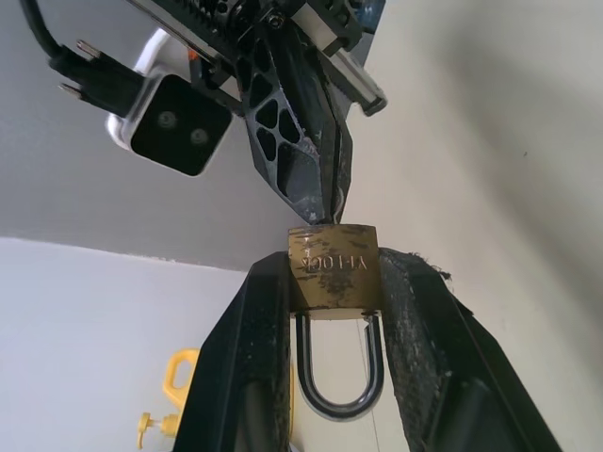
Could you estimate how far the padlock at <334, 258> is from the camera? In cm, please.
Roughly 9.2 centimeters
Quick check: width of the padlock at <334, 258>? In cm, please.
Roughly 2.1 centimeters
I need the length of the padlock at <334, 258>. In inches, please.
Roughly 2.0 inches
